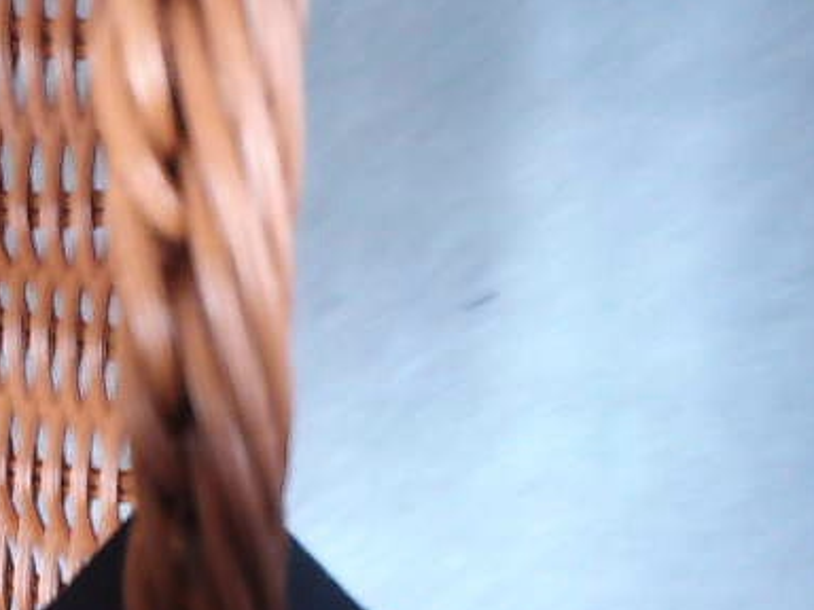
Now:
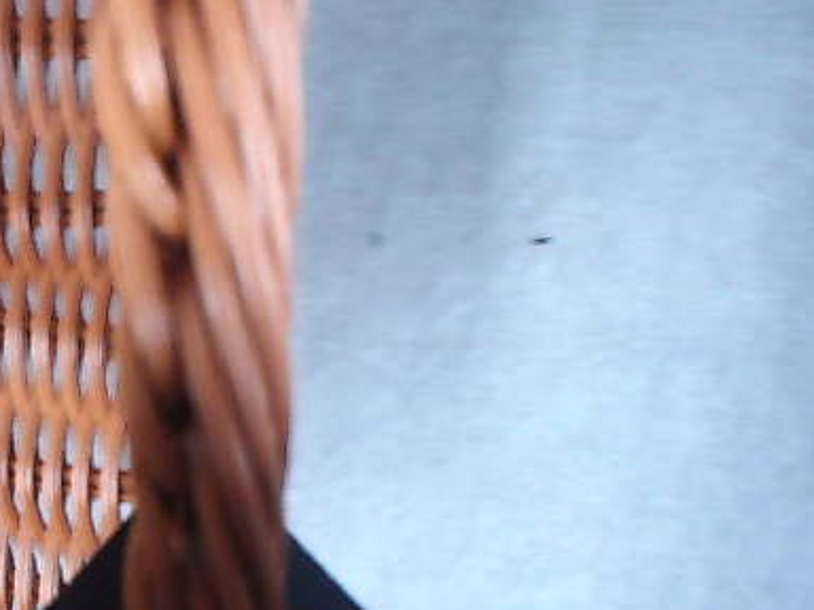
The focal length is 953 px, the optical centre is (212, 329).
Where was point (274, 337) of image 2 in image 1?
moved
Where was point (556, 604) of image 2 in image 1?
out of view
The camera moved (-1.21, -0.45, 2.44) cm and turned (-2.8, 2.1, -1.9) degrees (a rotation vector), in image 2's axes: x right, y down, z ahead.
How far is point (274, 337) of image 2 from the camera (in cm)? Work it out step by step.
Same point in image 1: it moved, so can't triangulate
Depth by eye ≈ 7.9 cm
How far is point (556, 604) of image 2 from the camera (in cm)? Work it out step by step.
Same point in image 1: out of view, so can't triangulate
Depth by eye ≈ 32.9 cm
